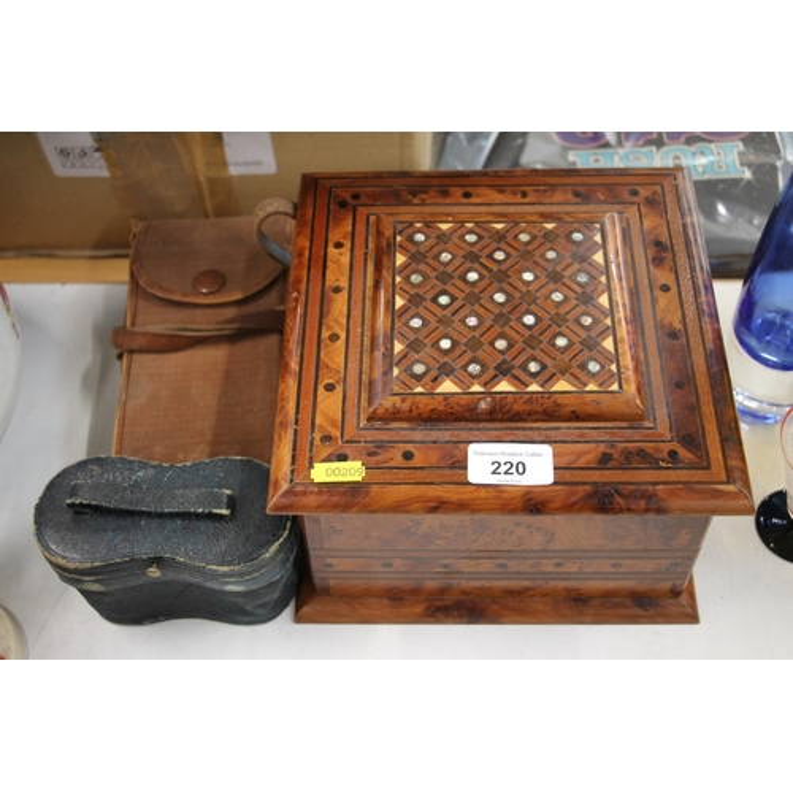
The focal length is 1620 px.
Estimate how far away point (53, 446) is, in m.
0.986
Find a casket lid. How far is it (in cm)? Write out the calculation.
Position in the image: (503, 344)
Edges: (289, 330), (722, 359)
Size in pixels = sqrt((722 - 289)^2 + (359 - 330)^2) = 434 px
Actual size ≈ 22.9 cm
Depth = focal length * actual size / size in pixels = 1620 * 22.9 / 434 = 85.5 cm
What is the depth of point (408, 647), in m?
0.907
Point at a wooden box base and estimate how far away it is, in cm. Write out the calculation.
Position in the image: (498, 570)
Edges: (305, 570), (692, 566)
Size in pixels = sqrt((692 - 305)^2 + (570 - 566)^2) = 387 px
Actual size ≈ 21.2 cm
Depth = focal length * actual size / size in pixels = 1620 * 21.2 / 387 = 88.7 cm
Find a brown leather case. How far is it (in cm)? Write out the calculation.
Position in the image: (202, 337)
Edges: (176, 460), (230, 219)
Size in pixels = sqrt((230 - 176)^2 + (460 - 219)^2) = 247 px
Actual size ≈ 14.9 cm
Depth = focal length * actual size / size in pixels = 1620 * 14.9 / 247 = 97.7 cm
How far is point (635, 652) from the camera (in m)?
0.902
